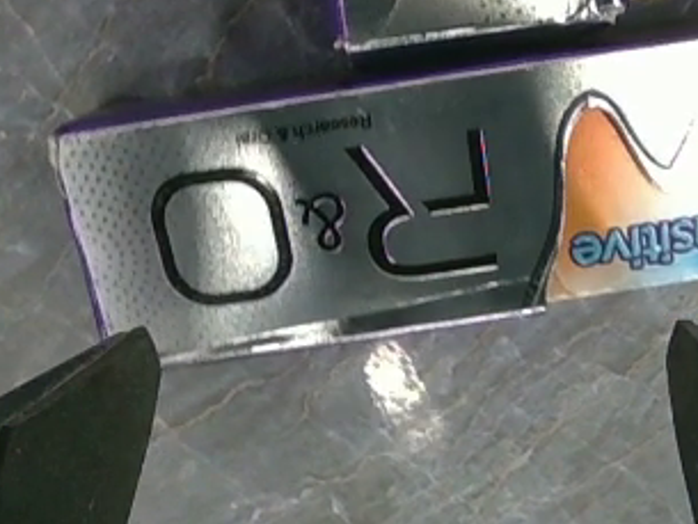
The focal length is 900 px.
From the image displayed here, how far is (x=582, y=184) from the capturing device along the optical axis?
157 millimetres

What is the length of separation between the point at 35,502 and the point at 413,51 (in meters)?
0.092

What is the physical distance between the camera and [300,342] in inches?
6.71

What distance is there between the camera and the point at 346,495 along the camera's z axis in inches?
8.90

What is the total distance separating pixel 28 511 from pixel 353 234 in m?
0.076

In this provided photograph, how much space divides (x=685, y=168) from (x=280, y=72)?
3.38 inches

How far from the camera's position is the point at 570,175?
0.156 m

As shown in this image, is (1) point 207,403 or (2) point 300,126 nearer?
(2) point 300,126

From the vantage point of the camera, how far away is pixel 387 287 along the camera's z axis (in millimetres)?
166

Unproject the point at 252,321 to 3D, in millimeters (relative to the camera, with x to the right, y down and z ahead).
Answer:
(-18, 11, 169)

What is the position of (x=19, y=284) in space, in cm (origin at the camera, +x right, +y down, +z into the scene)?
(-7.5, 0.5, 21.1)

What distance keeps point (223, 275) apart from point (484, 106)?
5.6 cm

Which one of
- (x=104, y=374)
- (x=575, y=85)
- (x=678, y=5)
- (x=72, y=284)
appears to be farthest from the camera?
(x=72, y=284)

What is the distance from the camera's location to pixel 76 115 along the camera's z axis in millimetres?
197

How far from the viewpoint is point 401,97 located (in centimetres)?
15.3

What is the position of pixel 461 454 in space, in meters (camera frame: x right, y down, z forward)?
(0.028, 0.047, 0.221)

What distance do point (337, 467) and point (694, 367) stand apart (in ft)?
0.366

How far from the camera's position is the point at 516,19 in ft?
0.483

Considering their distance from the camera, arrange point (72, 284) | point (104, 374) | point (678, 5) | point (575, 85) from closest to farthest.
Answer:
point (104, 374)
point (575, 85)
point (678, 5)
point (72, 284)

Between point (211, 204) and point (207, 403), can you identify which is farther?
point (207, 403)

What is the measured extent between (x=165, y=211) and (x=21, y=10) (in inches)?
2.45

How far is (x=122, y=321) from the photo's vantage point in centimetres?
17.1
